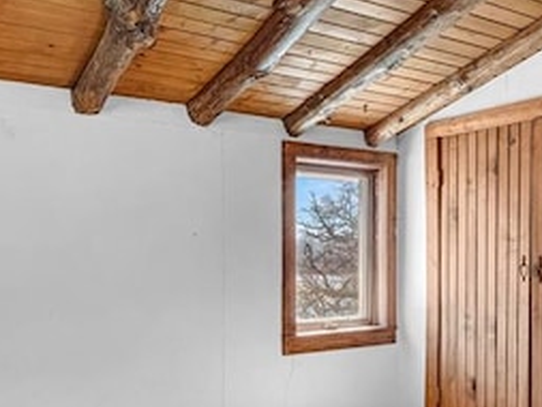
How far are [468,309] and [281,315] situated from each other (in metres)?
1.17

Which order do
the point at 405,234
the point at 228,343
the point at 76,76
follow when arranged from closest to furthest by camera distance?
the point at 76,76 < the point at 228,343 < the point at 405,234

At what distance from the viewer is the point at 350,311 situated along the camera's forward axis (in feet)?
13.9

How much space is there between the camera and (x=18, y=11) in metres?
2.44

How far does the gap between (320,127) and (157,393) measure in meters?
1.98

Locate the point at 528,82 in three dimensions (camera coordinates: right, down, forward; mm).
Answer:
(1428, -665, 3559)

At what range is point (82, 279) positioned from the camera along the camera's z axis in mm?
2985

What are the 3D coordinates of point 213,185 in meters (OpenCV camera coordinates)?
(-0.35, -0.10, 3.49)

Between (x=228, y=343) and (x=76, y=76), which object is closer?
(x=76, y=76)

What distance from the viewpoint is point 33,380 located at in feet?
9.19

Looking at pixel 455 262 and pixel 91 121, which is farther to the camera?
pixel 455 262

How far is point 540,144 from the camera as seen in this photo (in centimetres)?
346

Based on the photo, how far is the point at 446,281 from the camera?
395 centimetres

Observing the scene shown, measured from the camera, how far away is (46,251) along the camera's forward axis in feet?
9.49

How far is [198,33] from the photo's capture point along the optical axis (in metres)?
2.82

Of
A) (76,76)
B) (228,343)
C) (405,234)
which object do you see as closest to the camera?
(76,76)

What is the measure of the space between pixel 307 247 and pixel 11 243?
197 centimetres

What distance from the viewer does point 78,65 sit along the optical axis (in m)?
2.86

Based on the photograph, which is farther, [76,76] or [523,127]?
[523,127]

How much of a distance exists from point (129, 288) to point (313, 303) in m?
1.42

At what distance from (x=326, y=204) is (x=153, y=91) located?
1.53m

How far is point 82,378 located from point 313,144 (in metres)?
2.04

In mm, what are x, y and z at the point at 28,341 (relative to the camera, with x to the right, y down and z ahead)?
(-1205, 688, 2807)
